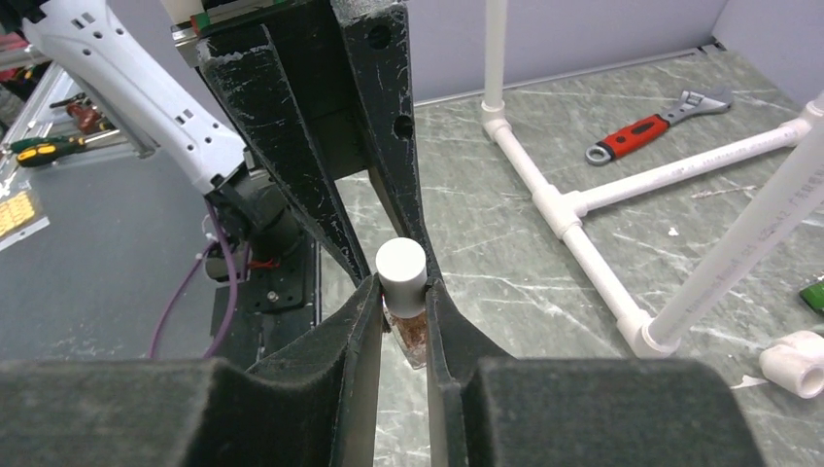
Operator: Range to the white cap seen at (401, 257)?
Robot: 13 cm
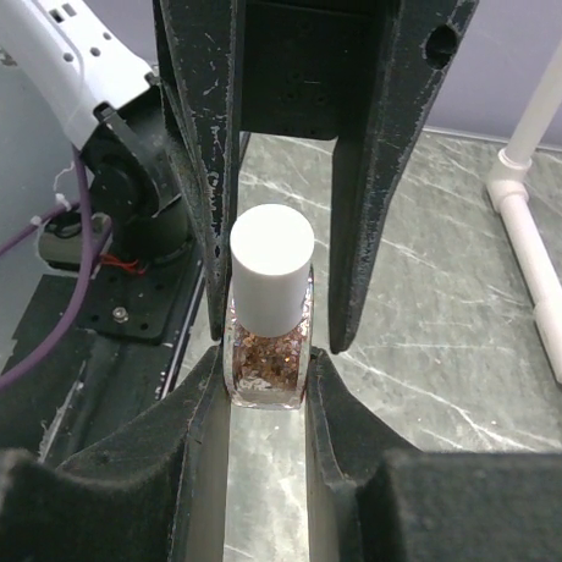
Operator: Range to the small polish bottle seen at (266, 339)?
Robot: 12 cm
